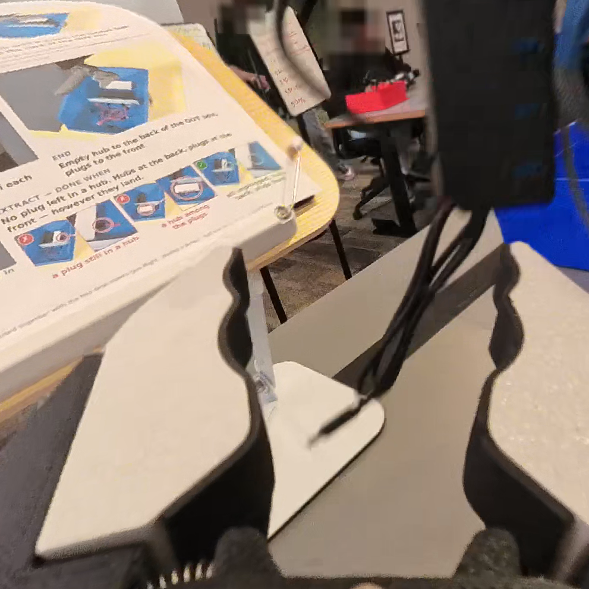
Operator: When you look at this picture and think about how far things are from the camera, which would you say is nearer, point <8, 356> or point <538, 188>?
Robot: Point <538, 188>
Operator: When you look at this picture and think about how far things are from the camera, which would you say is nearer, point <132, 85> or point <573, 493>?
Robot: Point <573, 493>
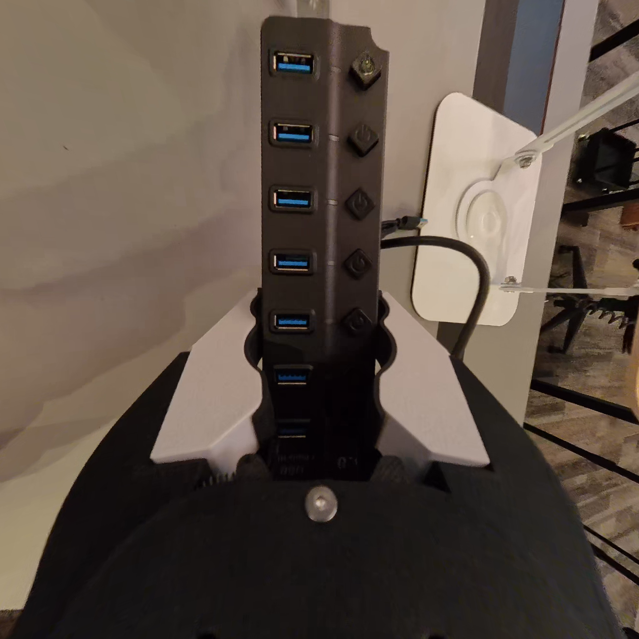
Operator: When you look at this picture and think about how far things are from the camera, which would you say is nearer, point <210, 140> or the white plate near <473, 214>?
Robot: Point <210, 140>
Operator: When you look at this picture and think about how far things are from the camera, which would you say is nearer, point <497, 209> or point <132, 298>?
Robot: Point <132, 298>
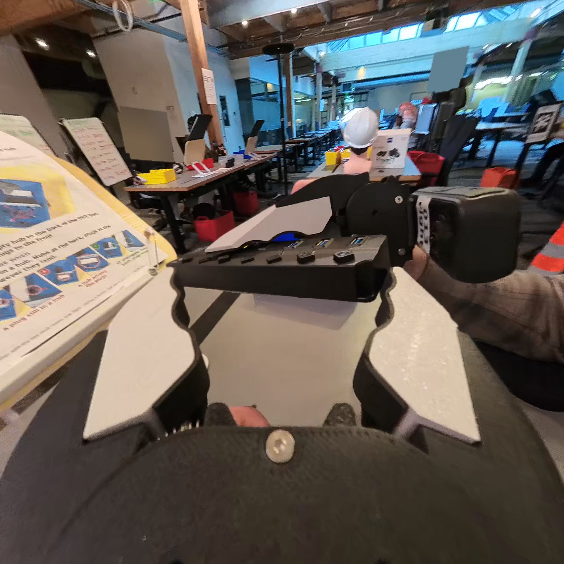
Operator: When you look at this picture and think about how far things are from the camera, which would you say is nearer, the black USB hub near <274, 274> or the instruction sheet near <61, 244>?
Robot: The black USB hub
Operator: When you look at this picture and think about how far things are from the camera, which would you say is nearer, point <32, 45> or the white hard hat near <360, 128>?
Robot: The white hard hat near <360, 128>
